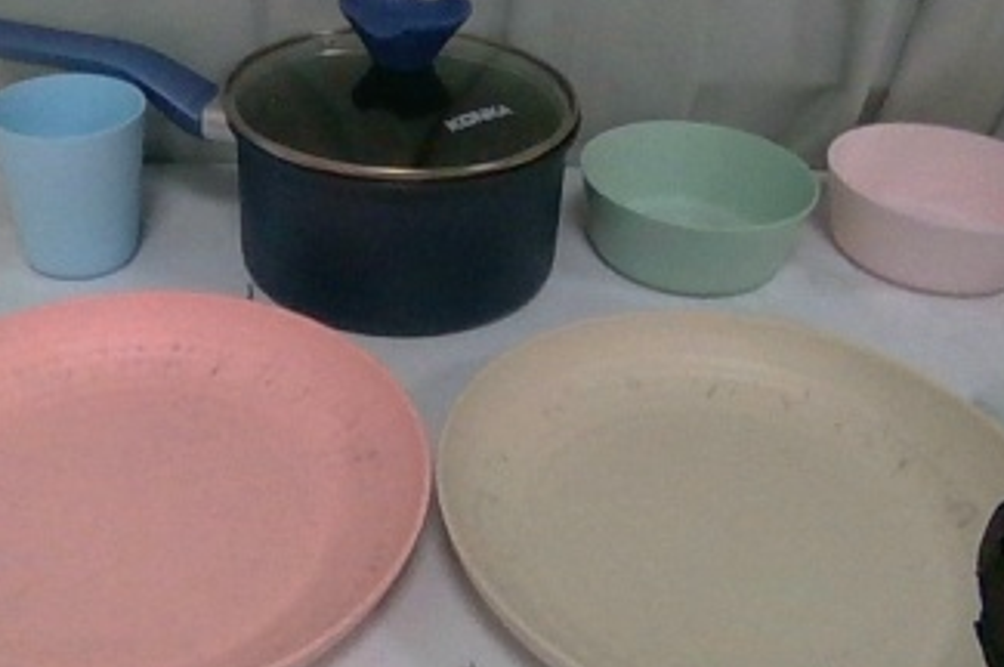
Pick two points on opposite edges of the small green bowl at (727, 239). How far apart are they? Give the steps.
Real span ≈ 10.8 cm
Edges: (588, 208), (810, 208)
Span in the image = 810 - 588 = 222 px
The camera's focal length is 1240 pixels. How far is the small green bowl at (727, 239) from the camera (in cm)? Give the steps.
Distance = focal length × real span / span in the image = 1240 × 10.8 / 222 = 60.3 cm
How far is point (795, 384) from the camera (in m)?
0.520
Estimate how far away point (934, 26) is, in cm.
66.5
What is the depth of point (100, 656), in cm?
40.7
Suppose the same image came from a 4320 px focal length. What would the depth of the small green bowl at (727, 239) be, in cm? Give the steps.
Distance = focal length × real span / span in the image = 4320 × 10.8 / 222 = 210.2 cm
